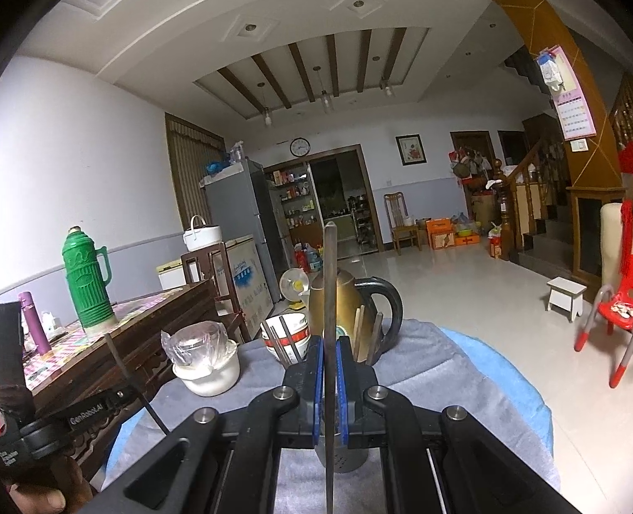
<question>Can you measure the spot at (283, 282) to the spot at (371, 383)? I need it in m.</question>
<answer>2.68 metres</answer>
<question>How long would a straight line from the grey holder at (343, 459) to the spot at (309, 268) be? I need it in m.</question>
<answer>4.10 metres</answer>
<question>I need the actual distance from the spot at (160, 311) to the spot at (472, 125), not the on-screen one. I need it in m.</question>
<answer>5.67 metres</answer>
<question>Which is at less depth: the grey holder at (343, 459) or the spot at (472, 125)?</question>
<answer>The grey holder at (343, 459)</answer>
<question>Depth-wise, which is further back, the spot at (309, 268) or the spot at (371, 383)?</question>
<answer>The spot at (309, 268)</answer>
<question>Would the spot at (283, 282) be farther from the viewpoint than the spot at (160, 311)?</question>
<answer>Yes</answer>
<question>please estimate depth for the spot at (473, 253)
I need it in m.</question>
<answer>3.09 metres</answer>
<question>Has the spot at (451, 402) got more than 0.23 metres of space between it and the camera?</question>
<answer>Yes</answer>
